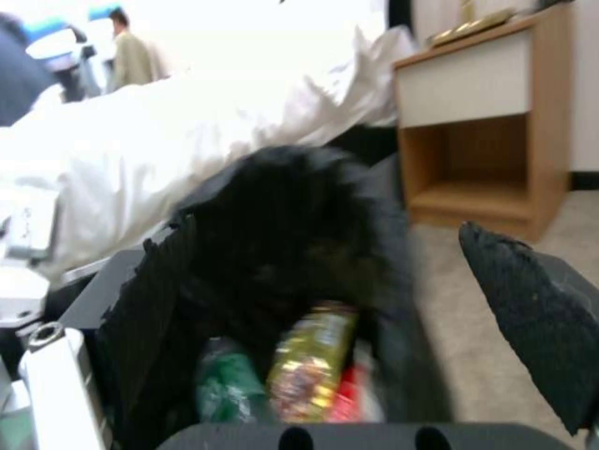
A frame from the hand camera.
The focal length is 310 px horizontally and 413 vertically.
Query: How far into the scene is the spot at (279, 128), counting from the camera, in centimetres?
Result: 78.7 cm
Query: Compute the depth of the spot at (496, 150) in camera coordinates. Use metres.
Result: 1.110 m
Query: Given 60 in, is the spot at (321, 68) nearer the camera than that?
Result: yes
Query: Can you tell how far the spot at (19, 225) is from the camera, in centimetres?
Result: 24.3 cm
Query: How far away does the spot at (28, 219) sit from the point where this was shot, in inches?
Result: 9.7 in
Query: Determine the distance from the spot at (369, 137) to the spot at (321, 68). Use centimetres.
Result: 35.0 cm
